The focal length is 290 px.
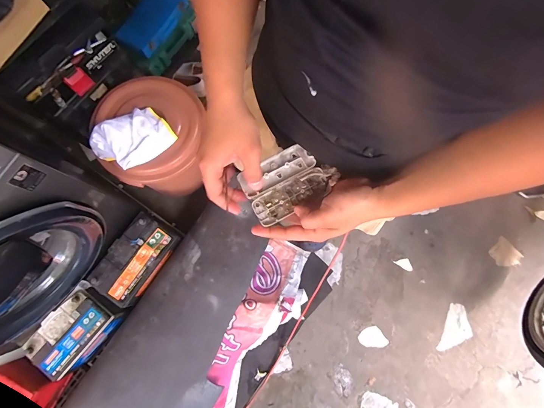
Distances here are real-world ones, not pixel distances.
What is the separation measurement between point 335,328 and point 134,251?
845 millimetres

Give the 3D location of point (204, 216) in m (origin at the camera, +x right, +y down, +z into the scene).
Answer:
(-0.247, 0.044, 1.086)

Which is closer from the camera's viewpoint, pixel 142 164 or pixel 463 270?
pixel 142 164

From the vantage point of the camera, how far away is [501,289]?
1284mm

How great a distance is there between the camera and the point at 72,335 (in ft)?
3.21

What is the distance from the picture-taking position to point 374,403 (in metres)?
1.15

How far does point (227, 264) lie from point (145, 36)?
903 mm

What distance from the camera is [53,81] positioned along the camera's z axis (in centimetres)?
91.5

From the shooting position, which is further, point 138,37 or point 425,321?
point 425,321

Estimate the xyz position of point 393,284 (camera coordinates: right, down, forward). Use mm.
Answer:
(528, 352, 1266)

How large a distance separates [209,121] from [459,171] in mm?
303

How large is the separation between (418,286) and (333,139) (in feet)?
3.76

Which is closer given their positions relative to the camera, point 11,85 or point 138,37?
point 11,85

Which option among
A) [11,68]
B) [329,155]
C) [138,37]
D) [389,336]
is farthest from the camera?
[389,336]

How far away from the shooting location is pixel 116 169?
939 mm

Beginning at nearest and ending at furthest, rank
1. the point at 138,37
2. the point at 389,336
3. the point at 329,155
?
the point at 329,155, the point at 138,37, the point at 389,336

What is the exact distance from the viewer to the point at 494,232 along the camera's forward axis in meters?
1.31

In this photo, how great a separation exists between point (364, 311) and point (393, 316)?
12.4 centimetres

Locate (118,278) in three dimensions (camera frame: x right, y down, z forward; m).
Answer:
(-0.528, 0.256, 1.017)

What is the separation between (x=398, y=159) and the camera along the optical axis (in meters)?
0.39

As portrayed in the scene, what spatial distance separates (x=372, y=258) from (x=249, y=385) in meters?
0.73

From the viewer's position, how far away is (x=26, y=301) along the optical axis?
86.3 cm

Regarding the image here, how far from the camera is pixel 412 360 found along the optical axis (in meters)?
1.19
